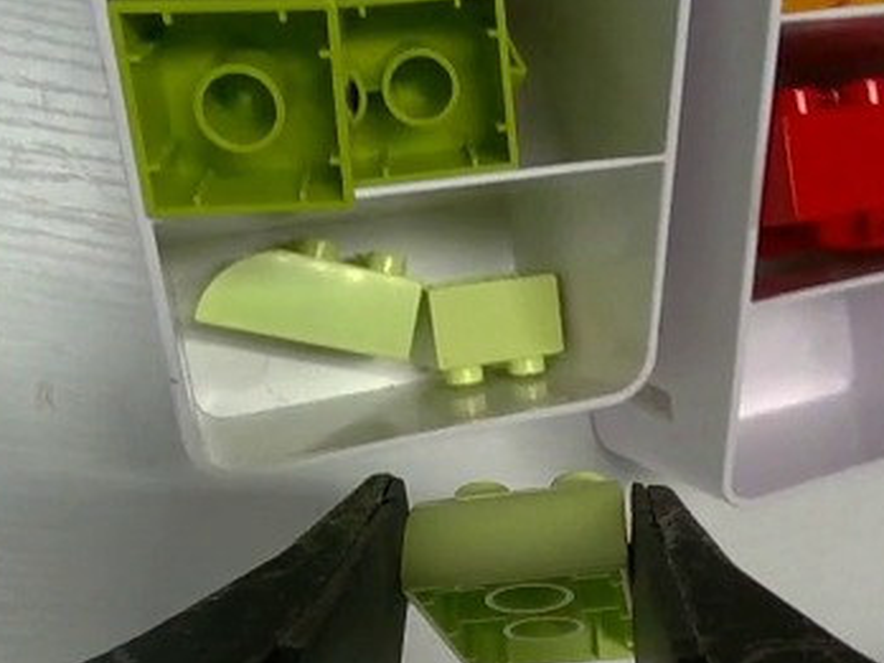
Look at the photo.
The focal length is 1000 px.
<question>Suppose the picture is rotated 270 degrees counterclockwise. Is the green brick located at x=303, y=295 then in the bottom or top half? Return JSON.</question>
<answer>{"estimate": "top"}</answer>
<question>If you covered the half of the photo that doesn't show the green brick located at x=303, y=295, which half would stay visible, right or left? Return JSON.</question>
<answer>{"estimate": "left"}</answer>
